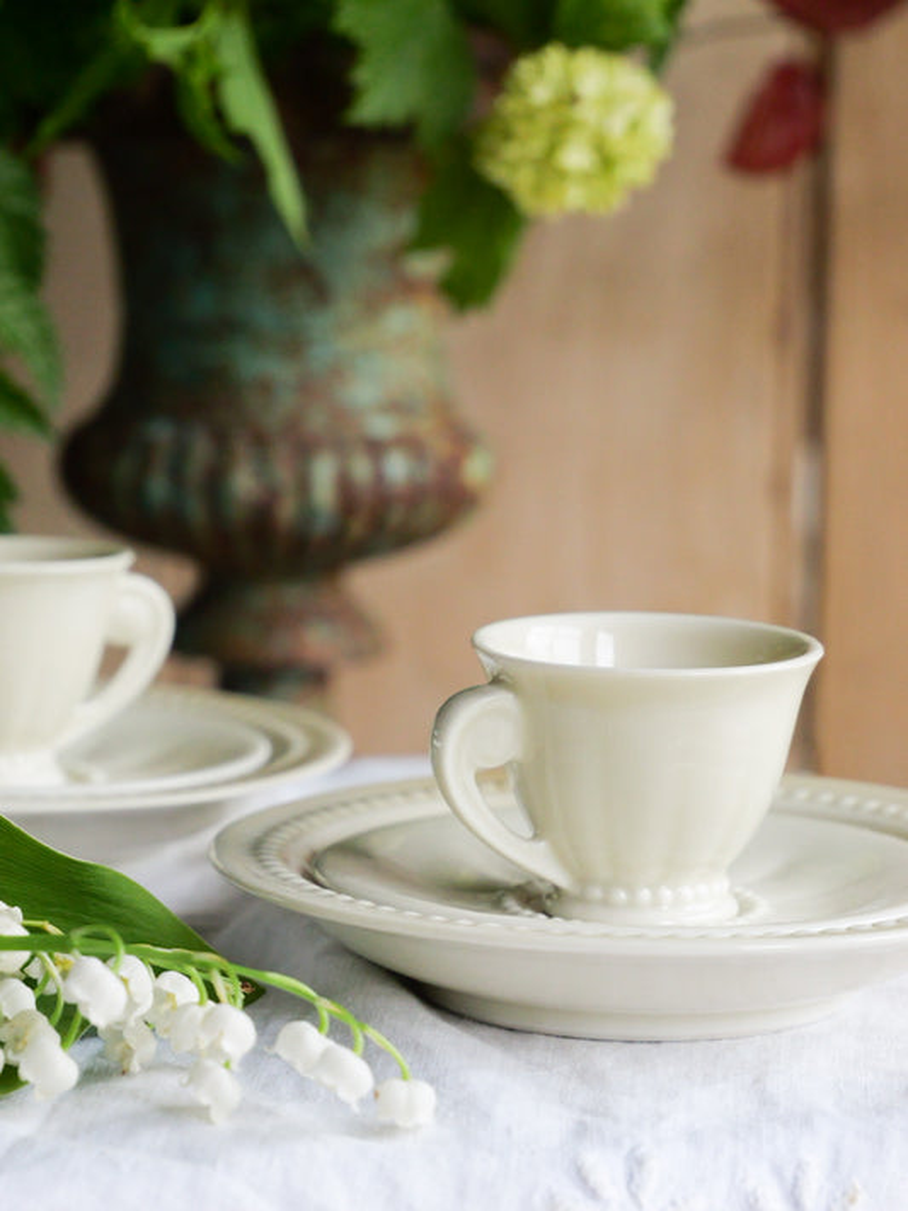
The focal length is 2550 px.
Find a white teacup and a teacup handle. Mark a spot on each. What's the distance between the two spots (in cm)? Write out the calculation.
White teacup: pixel (627, 753), depth ≈ 65.6 cm
Teacup handle: pixel (476, 751), depth ≈ 67.6 cm
Gap in the image plane ≈ 3.9 cm
Depth gap = 67.6 − 65.6 = 2.0 cm
Straight-line distance = √(gap in the image plane² + depth gap²) = √(3.9² + 2.0²) = 4.4 cm
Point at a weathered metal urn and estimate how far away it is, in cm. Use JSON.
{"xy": [271, 396], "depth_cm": 112.2}
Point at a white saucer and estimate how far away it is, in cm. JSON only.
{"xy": [154, 757], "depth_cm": 88.3}
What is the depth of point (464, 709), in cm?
66.9
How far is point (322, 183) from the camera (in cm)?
110.1
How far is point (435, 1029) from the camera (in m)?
0.641
